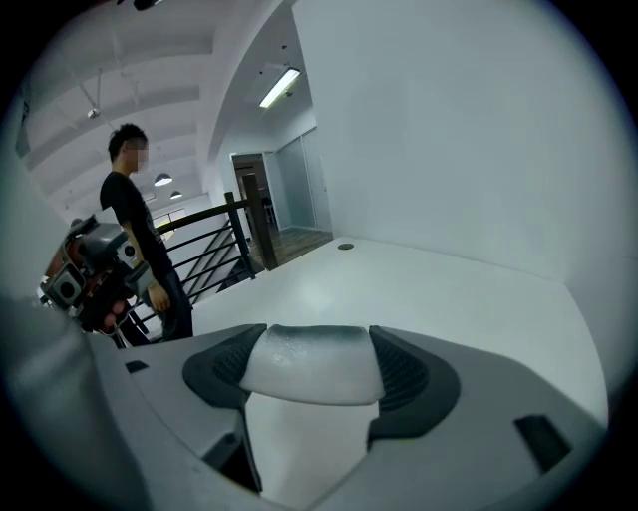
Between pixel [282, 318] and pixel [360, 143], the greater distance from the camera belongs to pixel [360, 143].
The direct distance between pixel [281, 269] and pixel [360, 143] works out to 54.3 cm.
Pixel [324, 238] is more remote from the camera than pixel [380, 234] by 320.1 cm.
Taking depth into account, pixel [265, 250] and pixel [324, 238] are 203.8 cm apart.
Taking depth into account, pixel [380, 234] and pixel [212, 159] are 436.1 cm apart.
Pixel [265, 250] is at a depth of 196.2 cm.
